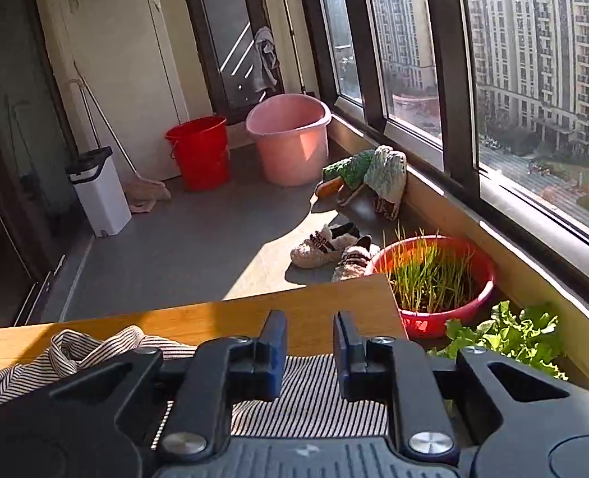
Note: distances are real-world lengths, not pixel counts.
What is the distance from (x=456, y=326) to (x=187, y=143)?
161.8 cm

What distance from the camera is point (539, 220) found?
90.6 cm

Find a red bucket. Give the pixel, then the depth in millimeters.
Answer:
[199,151], 2052 millimeters

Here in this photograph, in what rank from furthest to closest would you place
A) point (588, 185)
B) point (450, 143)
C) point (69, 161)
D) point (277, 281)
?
point (69, 161), point (277, 281), point (450, 143), point (588, 185)

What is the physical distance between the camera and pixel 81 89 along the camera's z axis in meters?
1.904

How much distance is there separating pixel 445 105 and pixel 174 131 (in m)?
1.541

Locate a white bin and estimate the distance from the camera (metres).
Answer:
[101,190], 1.800 metres

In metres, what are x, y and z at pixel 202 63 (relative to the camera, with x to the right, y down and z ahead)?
(-0.527, -0.990, 2.173)

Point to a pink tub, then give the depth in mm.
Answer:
(291,145), 1863 mm

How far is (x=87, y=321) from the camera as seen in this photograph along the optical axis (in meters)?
0.469

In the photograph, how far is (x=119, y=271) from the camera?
1622 mm

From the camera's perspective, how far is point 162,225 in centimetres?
190.0

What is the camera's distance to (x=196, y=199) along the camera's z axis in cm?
206.6

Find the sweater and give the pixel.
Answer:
(303, 398)

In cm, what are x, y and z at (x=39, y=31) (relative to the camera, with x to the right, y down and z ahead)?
(-144.2, -113.5, 179.7)

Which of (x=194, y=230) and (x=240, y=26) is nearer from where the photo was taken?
(x=194, y=230)

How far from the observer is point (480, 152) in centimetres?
114.4

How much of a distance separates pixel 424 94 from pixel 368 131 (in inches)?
17.34

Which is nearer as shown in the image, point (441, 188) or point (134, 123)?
point (441, 188)

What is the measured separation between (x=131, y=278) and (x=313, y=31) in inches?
64.44

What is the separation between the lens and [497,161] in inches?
42.16
